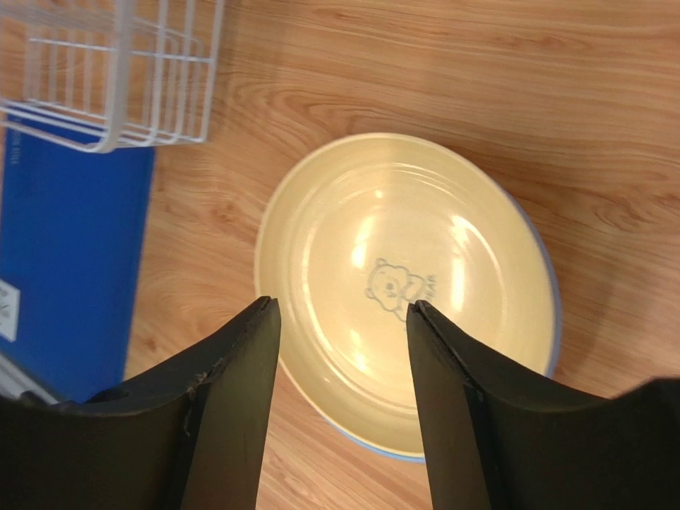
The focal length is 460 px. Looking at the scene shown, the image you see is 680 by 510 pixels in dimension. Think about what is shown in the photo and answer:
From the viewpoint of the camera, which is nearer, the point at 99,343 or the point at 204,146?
the point at 204,146

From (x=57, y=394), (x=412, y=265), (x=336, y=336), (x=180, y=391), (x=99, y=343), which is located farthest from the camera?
(x=57, y=394)

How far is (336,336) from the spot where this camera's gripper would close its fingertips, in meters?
0.198

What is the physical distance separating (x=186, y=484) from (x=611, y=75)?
0.281 m

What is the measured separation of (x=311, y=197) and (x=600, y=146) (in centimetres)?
17.8

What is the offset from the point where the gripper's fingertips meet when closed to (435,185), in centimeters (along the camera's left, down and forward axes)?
(-6.0, -6.1, 13.8)

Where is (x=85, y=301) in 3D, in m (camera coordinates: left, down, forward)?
(0.282, 0.051, 0.504)

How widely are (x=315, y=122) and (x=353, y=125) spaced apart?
3.3 cm

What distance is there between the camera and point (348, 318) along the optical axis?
0.339 m

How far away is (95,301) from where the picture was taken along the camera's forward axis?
49.5 cm

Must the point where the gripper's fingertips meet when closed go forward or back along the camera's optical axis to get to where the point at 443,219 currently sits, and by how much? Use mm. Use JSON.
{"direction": "forward", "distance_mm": 145}

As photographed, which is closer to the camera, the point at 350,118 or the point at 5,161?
the point at 350,118

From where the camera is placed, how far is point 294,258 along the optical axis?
0.337 m

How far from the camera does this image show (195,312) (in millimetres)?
426

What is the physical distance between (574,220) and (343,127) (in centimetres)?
16.7

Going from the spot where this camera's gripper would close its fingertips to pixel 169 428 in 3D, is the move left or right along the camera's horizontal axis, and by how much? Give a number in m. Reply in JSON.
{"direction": "left", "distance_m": 0.023}

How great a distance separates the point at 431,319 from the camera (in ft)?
0.389

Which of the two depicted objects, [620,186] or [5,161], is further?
[5,161]

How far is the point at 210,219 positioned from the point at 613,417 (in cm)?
39.4

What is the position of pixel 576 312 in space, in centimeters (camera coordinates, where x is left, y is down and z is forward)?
(-13.9, 3.4, 26.7)

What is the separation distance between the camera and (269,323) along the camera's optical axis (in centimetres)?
13.5

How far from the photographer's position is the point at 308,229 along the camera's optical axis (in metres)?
0.329

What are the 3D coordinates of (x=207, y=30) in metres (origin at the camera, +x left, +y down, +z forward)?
(0.113, -0.191, 0.387)

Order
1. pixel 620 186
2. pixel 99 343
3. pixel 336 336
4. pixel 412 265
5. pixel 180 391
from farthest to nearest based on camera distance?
pixel 99 343, pixel 336 336, pixel 412 265, pixel 620 186, pixel 180 391

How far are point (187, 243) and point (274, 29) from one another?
0.200m

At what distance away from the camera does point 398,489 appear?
337 mm

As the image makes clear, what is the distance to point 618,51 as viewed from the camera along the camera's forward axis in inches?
9.61
